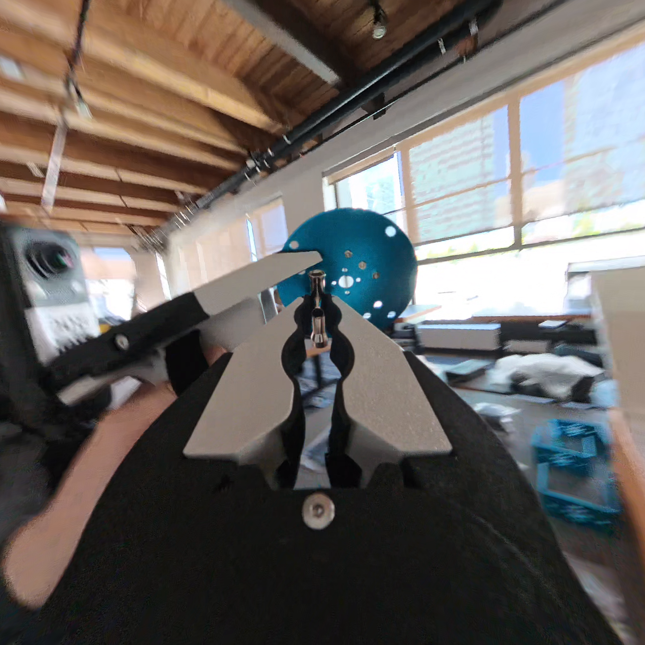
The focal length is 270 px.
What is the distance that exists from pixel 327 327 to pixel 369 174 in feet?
14.905

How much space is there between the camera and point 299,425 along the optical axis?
0.253 ft

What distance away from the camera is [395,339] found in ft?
6.951

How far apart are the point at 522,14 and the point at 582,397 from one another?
3790 millimetres

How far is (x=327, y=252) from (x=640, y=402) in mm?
451

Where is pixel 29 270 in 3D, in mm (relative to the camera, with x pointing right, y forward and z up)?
(-158, 146, 28)

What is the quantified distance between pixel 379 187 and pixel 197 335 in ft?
14.491

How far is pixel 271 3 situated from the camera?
2.109 meters

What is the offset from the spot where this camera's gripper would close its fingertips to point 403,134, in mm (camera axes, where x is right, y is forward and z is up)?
(1012, 3204, 2315)

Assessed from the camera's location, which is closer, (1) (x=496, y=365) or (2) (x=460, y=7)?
(2) (x=460, y=7)

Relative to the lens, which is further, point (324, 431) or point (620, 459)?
point (324, 431)

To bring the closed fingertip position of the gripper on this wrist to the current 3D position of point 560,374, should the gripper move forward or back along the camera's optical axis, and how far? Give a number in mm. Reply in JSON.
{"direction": "forward", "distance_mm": 385}

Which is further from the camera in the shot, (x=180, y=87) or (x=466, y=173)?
(x=466, y=173)

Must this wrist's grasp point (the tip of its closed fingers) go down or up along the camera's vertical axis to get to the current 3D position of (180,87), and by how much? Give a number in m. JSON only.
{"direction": "up", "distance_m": 2.378}

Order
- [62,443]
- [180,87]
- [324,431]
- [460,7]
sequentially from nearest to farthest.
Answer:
1. [62,443]
2. [324,431]
3. [460,7]
4. [180,87]

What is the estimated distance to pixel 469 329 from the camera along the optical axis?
127.72 inches

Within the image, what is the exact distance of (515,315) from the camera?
1251mm

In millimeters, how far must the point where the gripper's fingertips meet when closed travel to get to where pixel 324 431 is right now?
422

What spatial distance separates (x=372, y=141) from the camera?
142.50 inches

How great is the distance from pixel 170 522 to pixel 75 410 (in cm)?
16.2

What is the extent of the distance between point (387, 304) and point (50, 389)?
18.9 centimetres

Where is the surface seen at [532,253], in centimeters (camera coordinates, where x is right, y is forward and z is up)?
(230.8, 297.2, 75.4)

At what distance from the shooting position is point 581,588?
0.146 feet

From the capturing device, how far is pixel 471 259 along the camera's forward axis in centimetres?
337.6

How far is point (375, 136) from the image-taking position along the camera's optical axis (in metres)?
3.585

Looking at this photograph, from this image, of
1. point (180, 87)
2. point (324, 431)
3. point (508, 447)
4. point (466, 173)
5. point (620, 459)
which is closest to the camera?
point (620, 459)

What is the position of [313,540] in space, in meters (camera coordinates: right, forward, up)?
(-0.002, 0.047, -0.037)
